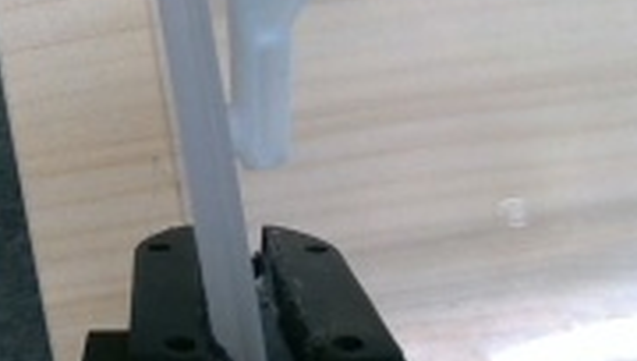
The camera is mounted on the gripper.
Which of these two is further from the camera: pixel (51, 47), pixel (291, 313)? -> pixel (51, 47)
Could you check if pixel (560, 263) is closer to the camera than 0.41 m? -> Yes
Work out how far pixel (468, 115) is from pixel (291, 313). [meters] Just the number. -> 0.107
